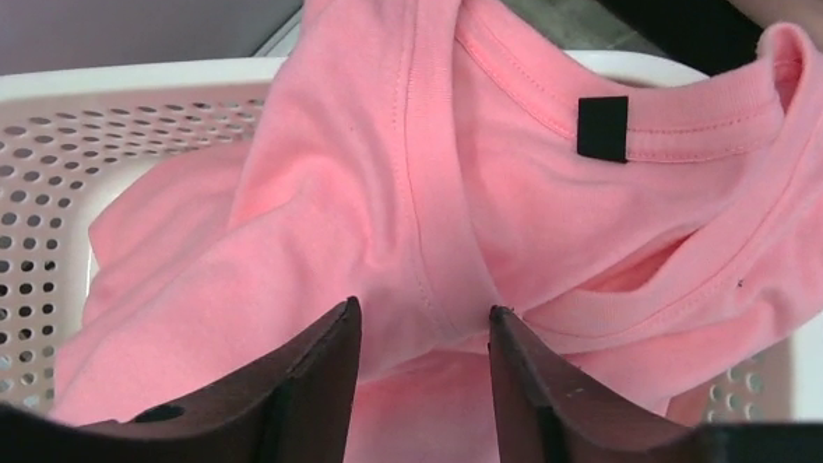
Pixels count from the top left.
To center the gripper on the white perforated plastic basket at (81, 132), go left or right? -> Left, judging by the image.
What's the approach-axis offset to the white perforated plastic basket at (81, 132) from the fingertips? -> Around 9.7 cm forward.
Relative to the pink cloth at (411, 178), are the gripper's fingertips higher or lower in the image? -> In the image, the gripper's fingertips appear lower than the pink cloth at (411, 178).
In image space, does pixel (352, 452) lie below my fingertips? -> Yes.
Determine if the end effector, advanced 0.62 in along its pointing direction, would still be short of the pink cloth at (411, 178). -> Yes
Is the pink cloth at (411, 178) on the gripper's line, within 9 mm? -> No
